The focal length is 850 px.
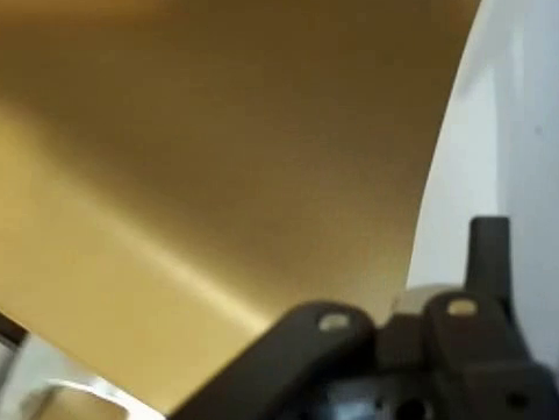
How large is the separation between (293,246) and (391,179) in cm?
6.7

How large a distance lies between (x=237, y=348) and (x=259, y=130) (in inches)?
4.60

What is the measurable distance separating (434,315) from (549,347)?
0.080 ft

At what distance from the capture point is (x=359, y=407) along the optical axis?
0.116 m

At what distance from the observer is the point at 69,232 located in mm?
460

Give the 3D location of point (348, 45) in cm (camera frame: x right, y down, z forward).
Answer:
(4.0, -9.5, 49.0)

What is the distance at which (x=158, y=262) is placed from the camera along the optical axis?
45.0 cm

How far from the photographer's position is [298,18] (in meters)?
0.487

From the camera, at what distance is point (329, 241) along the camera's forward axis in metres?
0.449

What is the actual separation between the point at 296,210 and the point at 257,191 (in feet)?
0.074

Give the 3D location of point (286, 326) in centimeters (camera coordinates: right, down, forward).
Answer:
(0.1, 1.6, 12.2)

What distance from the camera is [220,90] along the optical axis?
0.457m

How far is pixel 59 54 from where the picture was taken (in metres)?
0.447

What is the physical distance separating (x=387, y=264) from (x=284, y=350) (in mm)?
340

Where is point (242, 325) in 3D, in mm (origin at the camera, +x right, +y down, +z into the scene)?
(-18, 60, 453)

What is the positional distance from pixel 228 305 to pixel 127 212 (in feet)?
0.228

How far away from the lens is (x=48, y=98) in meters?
0.443

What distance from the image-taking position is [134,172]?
444mm
